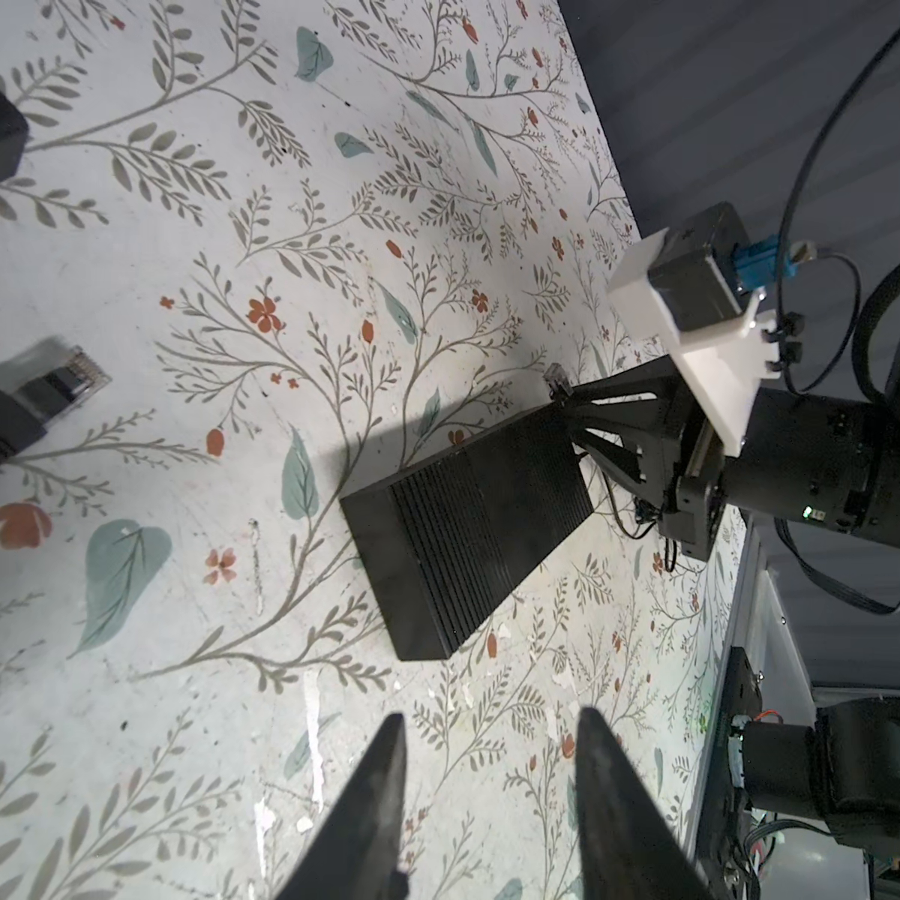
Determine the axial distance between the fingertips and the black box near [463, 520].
11.6 centimetres
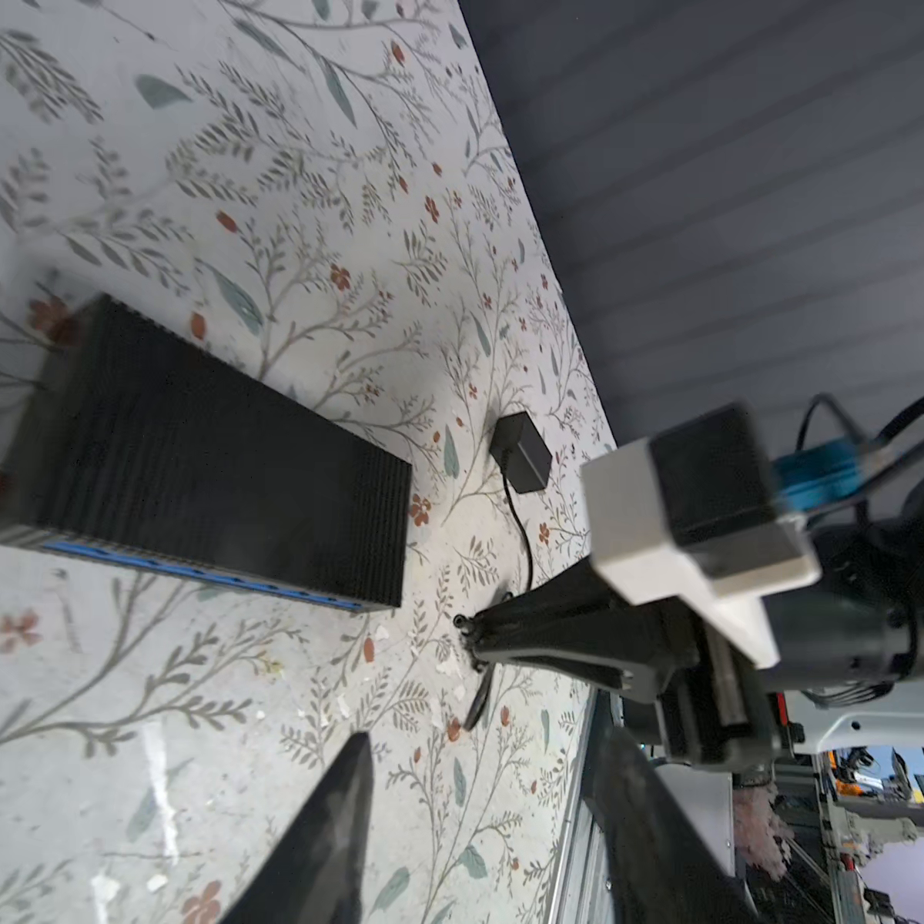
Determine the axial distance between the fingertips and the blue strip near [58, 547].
6.0 centimetres
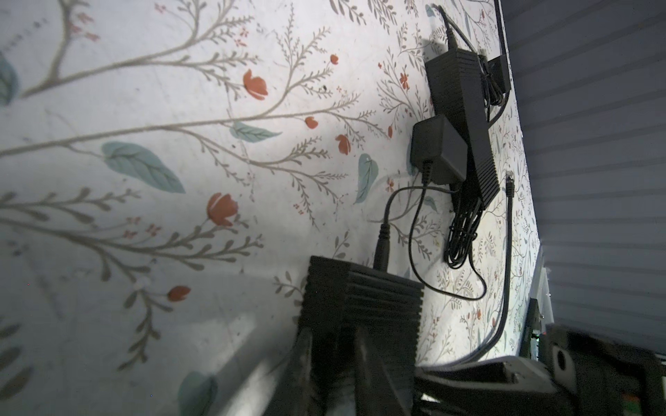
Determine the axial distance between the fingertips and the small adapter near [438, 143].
11.4 centimetres
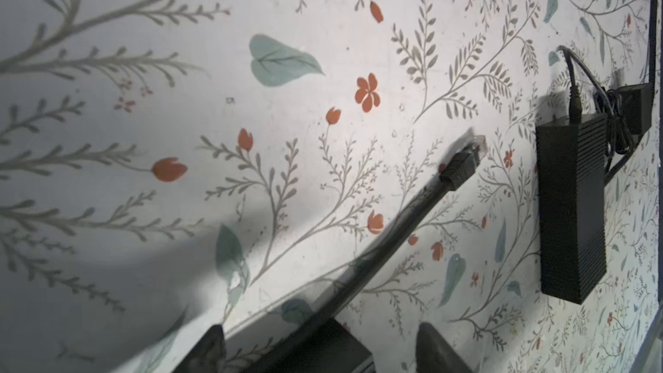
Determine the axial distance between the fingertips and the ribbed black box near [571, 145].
14.5 centimetres
